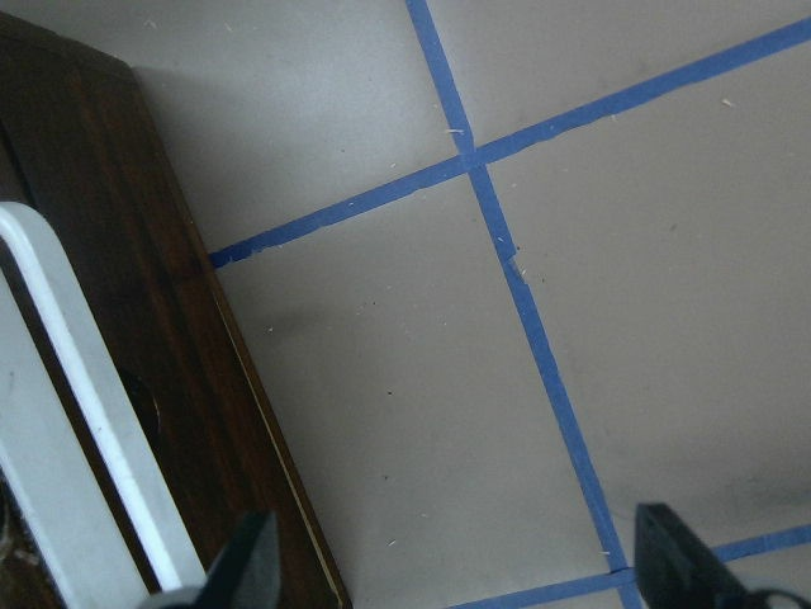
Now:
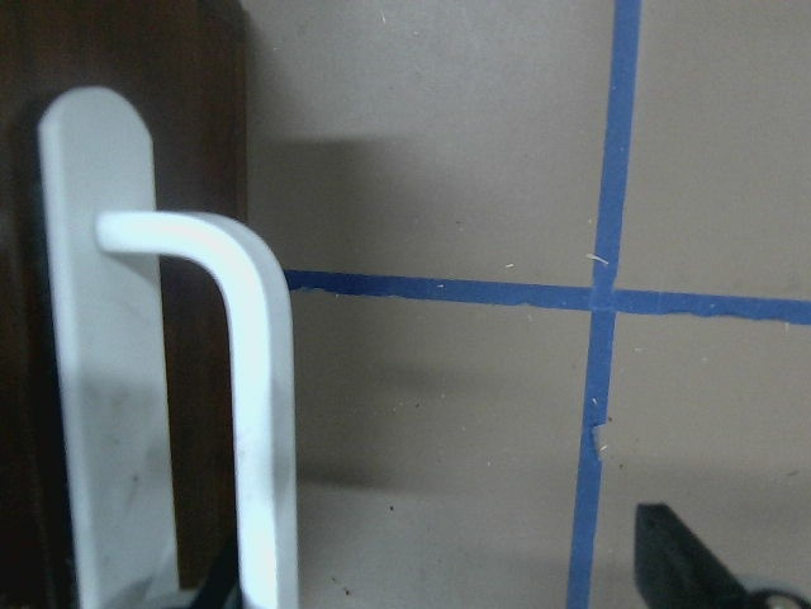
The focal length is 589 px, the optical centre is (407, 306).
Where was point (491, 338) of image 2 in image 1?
[404, 226]
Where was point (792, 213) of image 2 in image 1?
[577, 31]
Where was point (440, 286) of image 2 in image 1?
[351, 204]
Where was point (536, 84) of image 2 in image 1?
[354, 24]
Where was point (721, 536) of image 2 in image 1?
[642, 301]
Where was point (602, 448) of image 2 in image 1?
[523, 273]
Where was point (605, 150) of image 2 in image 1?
[423, 48]
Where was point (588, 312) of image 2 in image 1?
[465, 174]
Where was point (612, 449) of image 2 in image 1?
[531, 270]
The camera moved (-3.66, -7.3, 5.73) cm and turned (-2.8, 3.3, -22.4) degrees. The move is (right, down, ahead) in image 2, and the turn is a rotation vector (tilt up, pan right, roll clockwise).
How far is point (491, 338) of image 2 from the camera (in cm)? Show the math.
In image 1: (404, 226)
Lens distortion: small
Without the rotation = (404, 226) rotated by (2.8, -3.3, 22.4) degrees = (407, 196)
Parallax in y = 196 - 338 = -142 px
Pixels from centre = 196 - 306 = -110 px
Depth = (focal length * move down - pixels from centre * move ahead) / parallax = (589 * (-7.3) - (-110) * 5.73) / (-142) = (-4299.7 - (-630.3)) / (-142) = -3669.4 / (-142) = 25.8 cm
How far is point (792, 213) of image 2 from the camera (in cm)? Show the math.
In image 1: (577, 31)
Lens distortion: small
Without the rotation = (577, 31) rotated by (2.8, -3.3, 22.4) degrees = (642, 82)
Parallax in x = 642 - 792 = -150 px
Pixels from centre = 642 - 407 = 235 px
Depth = (focal length * move right - pixels from centre * move ahead) / parallax = (589 * (-3.66) - 235 * 5.73) / (-150) = (-2155.74 - 1346.55) / (-150) = -3502.29 / (-150) = 23.3 cm
